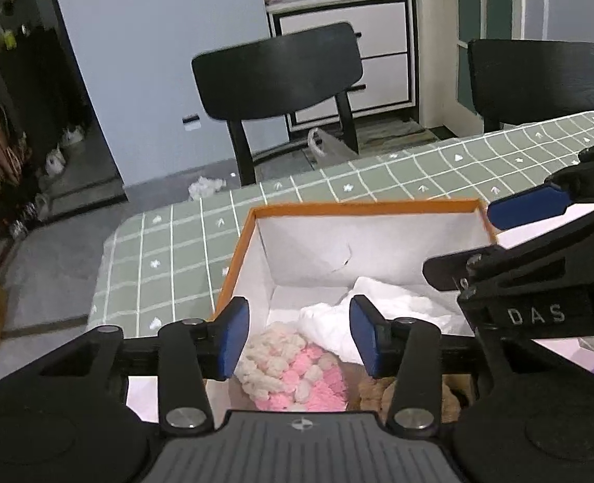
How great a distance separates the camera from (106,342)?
0.088 m

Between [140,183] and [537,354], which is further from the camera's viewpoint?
[140,183]

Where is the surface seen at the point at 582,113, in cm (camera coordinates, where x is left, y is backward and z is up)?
(-58.4, -60.3, 25.1)

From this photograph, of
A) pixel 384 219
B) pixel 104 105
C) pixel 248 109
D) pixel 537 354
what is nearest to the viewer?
pixel 537 354

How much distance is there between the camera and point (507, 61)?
2.080ft

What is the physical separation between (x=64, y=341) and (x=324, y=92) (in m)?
1.287

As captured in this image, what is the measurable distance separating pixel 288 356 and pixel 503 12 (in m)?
1.558

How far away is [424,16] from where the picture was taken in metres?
1.610

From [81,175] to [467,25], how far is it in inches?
95.69

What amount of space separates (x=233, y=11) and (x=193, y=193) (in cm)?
88.0

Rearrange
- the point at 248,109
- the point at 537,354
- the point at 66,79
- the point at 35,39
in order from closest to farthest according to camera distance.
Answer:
the point at 537,354 → the point at 248,109 → the point at 35,39 → the point at 66,79

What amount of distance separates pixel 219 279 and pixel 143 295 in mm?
98

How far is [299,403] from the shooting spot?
0.909 ft

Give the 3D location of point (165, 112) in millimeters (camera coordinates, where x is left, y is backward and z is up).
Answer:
(630, -1703, 607)

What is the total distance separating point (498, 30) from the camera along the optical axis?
1.268m

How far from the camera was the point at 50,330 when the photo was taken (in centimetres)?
131.7

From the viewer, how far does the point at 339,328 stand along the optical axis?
0.308 metres

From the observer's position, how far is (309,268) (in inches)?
15.57

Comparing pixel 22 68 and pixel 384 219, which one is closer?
pixel 384 219

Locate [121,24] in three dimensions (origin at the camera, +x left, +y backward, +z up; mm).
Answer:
(774, -1369, 925)

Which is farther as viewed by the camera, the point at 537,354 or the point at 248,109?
the point at 248,109

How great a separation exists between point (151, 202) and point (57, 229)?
59.3 centimetres

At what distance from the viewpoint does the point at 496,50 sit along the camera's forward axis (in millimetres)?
630
